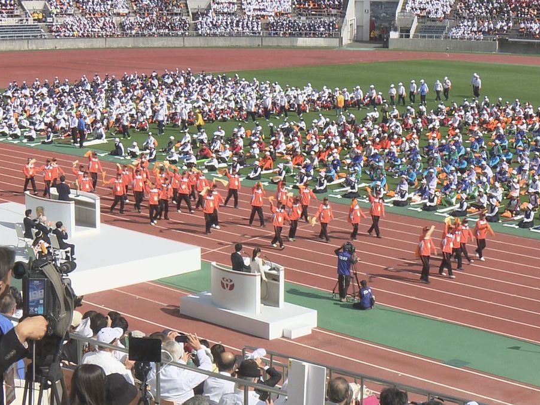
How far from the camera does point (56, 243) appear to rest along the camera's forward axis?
18.7m

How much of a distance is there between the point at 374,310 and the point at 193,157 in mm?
13860

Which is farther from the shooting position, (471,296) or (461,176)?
(461,176)

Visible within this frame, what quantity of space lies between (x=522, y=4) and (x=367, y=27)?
1257cm

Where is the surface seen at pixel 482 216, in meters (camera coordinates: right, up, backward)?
(4.60, -0.30, -20.93)

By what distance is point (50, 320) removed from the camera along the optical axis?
4479mm

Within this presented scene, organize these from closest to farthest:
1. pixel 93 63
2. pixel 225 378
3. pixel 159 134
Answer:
pixel 225 378 < pixel 159 134 < pixel 93 63

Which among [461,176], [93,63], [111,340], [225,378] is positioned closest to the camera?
[225,378]

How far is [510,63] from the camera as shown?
6231 centimetres

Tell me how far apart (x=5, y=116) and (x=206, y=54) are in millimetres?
29522

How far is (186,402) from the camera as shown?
6.54m

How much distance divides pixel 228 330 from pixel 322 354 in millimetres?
1951

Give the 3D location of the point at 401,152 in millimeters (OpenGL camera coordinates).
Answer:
(4587, 1756, -33698)

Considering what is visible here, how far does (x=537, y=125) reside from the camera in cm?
3670

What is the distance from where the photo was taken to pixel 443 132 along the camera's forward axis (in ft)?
124

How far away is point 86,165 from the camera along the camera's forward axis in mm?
32244

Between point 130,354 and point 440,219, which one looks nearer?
point 130,354

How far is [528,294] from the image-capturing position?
19.1 m

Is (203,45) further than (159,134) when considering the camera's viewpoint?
Yes

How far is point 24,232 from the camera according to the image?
19.8m

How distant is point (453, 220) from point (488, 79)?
31.3m

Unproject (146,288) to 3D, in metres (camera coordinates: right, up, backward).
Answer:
(-2.43, -1.70, -19.15)

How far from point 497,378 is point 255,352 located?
5383 mm
